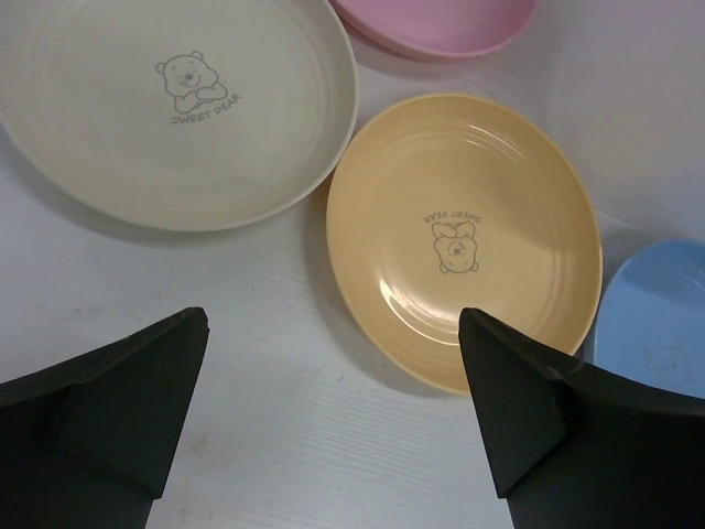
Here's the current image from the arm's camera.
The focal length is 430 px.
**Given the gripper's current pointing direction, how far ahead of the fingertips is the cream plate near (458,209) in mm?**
140 millimetres.

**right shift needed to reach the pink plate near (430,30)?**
Yes.

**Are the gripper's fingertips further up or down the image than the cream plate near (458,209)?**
Down.

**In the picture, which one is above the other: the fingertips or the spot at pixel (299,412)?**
The fingertips.

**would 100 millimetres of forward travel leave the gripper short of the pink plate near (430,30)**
Yes.

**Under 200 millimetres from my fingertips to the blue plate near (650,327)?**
No.

